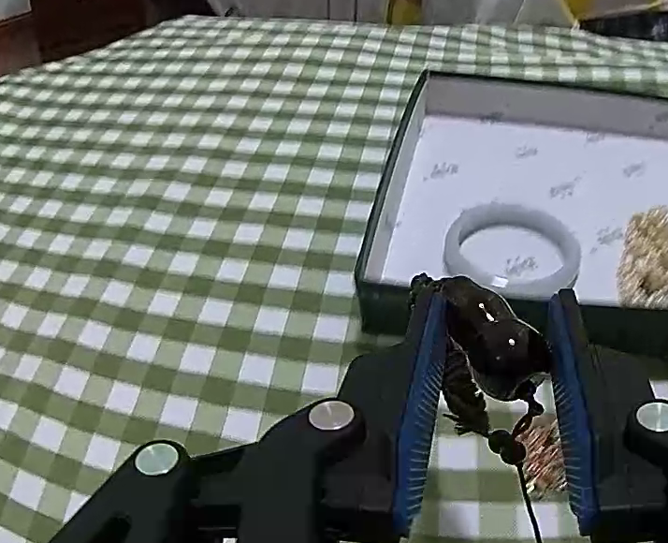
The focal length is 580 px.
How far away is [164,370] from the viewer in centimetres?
25.5

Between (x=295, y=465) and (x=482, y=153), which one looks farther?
(x=482, y=153)

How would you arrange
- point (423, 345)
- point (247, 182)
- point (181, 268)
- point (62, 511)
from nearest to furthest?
point (423, 345) → point (62, 511) → point (181, 268) → point (247, 182)

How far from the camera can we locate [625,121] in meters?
0.360

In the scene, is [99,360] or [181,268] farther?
[181,268]

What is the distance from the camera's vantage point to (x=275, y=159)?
0.370m

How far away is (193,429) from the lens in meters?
0.232

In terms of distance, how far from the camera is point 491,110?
0.384 meters

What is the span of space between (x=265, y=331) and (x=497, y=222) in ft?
0.455

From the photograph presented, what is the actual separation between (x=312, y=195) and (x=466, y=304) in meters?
0.224

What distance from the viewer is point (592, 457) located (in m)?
0.070

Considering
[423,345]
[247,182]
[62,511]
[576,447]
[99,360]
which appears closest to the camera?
[576,447]

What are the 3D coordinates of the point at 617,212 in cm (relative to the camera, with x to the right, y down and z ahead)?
(16.4, -3.2, 30.7)

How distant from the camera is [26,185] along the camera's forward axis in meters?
0.366

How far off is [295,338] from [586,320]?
0.421 feet

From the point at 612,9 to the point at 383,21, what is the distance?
0.341 meters

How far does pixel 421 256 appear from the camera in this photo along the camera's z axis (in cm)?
29.4

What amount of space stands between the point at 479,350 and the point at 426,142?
10.77 inches

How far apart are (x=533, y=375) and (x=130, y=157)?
0.338m

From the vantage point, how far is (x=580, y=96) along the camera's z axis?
0.360 meters

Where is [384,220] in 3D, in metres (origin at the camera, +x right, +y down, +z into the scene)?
(0.025, -0.025, 0.287)

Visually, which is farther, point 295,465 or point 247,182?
point 247,182

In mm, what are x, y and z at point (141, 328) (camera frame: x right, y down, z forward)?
(-96, 30, 273)
